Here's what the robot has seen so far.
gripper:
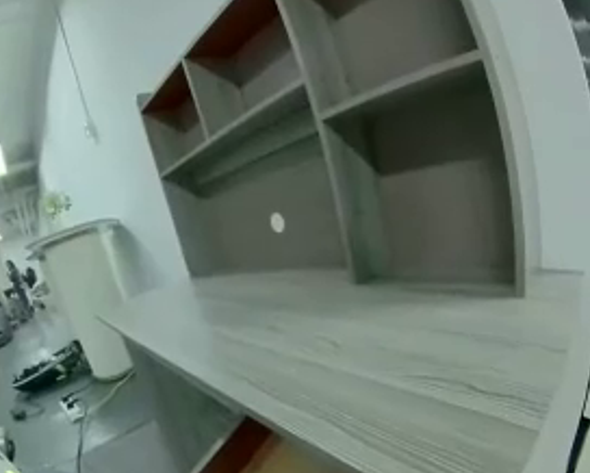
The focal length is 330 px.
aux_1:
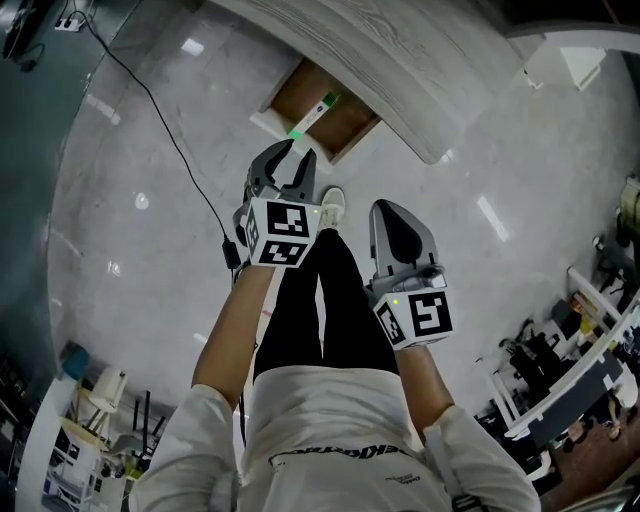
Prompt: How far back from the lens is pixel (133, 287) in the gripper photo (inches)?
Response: Looks like 72.6in.

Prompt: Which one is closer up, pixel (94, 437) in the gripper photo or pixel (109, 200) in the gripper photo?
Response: pixel (94, 437) in the gripper photo

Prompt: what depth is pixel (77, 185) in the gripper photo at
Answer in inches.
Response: About 86.2in.

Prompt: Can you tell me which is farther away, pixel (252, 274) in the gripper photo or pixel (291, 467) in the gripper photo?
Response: Pixel (252, 274) in the gripper photo is the more distant one.

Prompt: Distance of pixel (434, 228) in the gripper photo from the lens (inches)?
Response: Depth: 22.5in.

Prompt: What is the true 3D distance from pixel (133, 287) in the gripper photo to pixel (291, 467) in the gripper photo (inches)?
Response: That's roughly 72.0in.

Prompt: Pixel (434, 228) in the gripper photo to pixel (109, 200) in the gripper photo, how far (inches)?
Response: Straight line: 68.9in.

